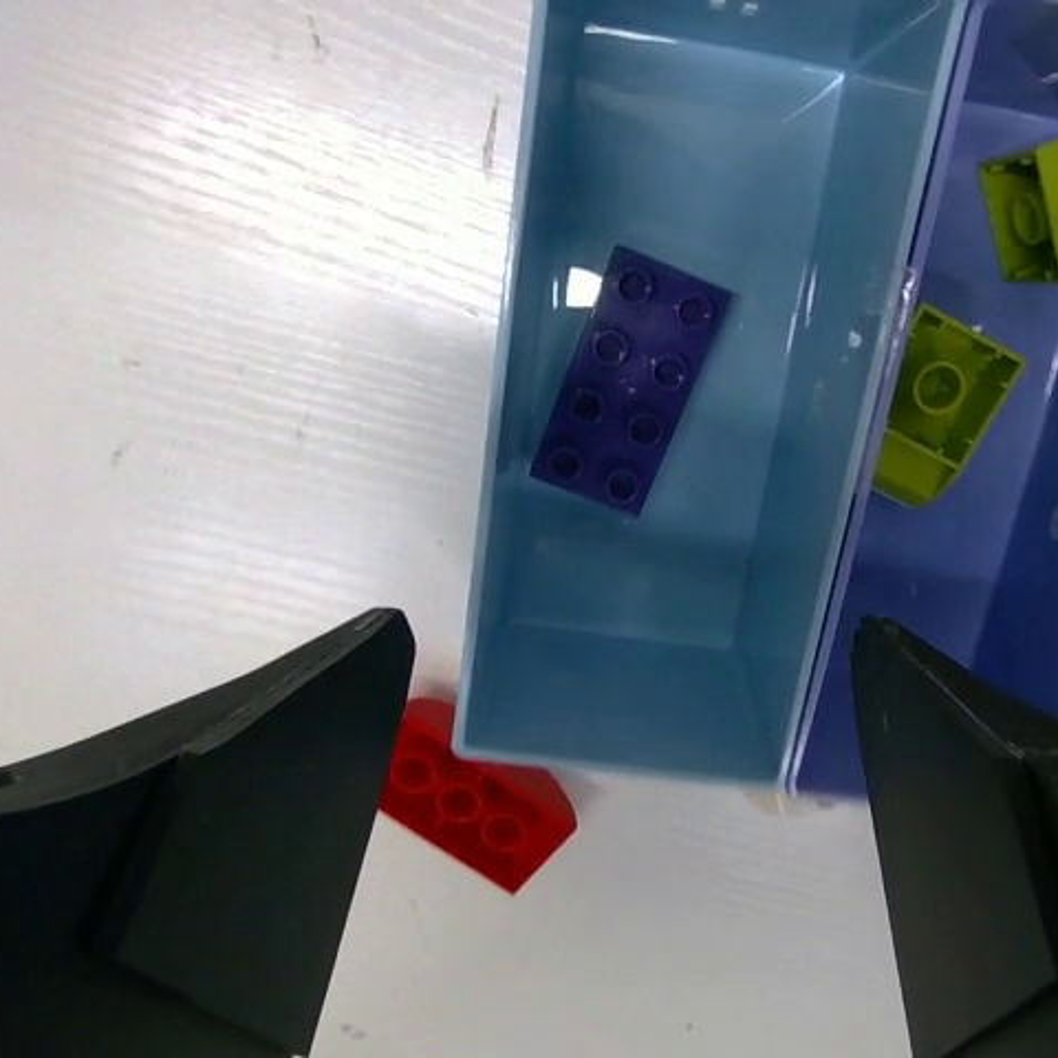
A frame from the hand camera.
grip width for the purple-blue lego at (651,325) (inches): 1.2
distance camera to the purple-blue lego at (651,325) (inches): 8.7
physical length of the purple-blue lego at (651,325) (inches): 2.5
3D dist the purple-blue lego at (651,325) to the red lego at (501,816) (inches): 5.8
